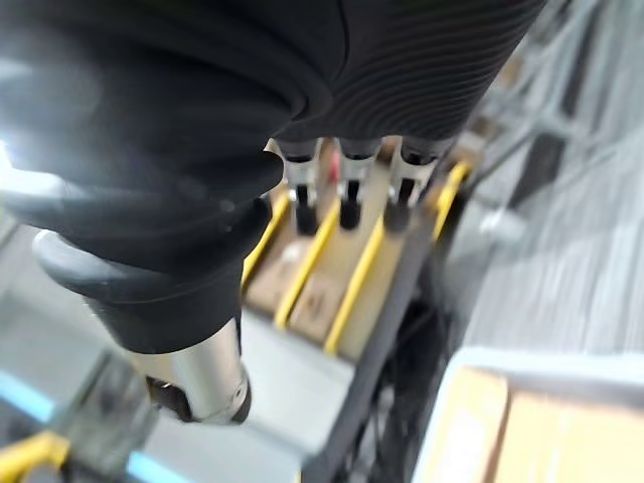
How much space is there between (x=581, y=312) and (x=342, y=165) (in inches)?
41.23

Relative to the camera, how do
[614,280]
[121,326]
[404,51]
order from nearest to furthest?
[404,51] → [121,326] → [614,280]

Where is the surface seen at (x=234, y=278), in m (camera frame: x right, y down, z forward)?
(-0.023, 0.007, 0.088)

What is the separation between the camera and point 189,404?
0.135m

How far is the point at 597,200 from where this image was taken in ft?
3.174

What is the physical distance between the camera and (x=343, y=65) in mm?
62

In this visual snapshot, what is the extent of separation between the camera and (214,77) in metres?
0.047

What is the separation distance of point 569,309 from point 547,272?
184 mm

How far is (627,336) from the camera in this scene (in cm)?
70.5

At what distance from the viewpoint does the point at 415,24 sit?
0.055 m

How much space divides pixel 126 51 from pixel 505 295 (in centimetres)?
142.4

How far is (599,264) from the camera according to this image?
86.6 centimetres

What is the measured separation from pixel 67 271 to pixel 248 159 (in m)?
0.049

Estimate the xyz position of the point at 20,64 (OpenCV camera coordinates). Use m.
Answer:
(-0.037, -0.024, 0.037)

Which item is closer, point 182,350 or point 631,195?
point 182,350

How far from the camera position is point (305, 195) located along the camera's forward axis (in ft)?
0.478

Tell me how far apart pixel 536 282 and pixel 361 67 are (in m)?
1.281

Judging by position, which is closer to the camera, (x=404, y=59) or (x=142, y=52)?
(x=142, y=52)

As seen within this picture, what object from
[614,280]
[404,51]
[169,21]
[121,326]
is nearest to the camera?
[169,21]

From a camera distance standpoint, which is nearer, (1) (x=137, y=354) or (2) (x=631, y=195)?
(1) (x=137, y=354)

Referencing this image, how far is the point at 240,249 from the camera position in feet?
0.248

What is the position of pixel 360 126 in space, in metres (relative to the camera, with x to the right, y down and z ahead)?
(0.014, -0.037, 0.088)

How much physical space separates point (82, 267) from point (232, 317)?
4.1cm
